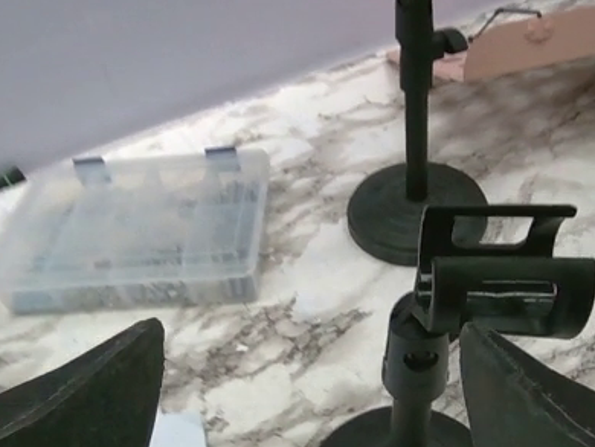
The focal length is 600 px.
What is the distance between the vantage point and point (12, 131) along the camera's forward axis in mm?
592

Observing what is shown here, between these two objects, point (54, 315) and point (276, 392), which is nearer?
point (276, 392)

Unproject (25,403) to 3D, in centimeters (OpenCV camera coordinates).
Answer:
(-4.3, 2.8, 9.5)

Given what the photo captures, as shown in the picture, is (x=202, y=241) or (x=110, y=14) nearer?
(x=202, y=241)

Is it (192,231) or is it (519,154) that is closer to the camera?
(192,231)

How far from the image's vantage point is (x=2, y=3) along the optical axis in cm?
53.2

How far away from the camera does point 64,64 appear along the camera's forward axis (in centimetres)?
58.0

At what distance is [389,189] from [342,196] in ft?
0.167

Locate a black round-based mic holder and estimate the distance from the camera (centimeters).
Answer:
(432, 392), 21.5 centimeters

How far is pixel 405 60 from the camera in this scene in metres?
0.388

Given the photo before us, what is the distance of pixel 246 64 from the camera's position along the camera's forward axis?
659 mm

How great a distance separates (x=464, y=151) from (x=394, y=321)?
0.363 m

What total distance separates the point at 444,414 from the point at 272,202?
24.9 centimetres

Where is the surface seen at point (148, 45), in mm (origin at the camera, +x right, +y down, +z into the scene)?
(-144, -173, 604)

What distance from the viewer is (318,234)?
0.481 meters

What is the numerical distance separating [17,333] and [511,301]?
0.394 meters

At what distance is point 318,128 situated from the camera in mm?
597

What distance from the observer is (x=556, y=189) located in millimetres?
480
